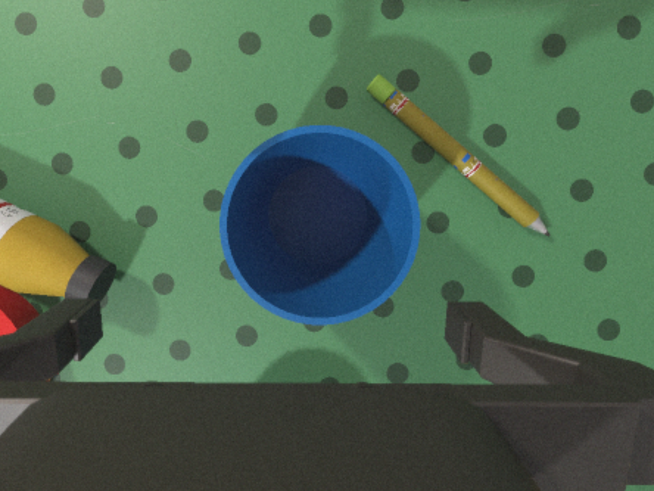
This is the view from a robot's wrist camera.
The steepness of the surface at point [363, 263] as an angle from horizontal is 76°.
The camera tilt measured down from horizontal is 82°.
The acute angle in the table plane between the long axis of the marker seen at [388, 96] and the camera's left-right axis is 41°.
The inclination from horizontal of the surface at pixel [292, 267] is 72°.
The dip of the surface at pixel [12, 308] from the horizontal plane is 89°.
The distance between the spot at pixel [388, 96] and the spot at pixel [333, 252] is 0.098 metres.
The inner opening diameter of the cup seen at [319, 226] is 0.083 metres.
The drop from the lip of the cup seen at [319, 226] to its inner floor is 0.073 metres.
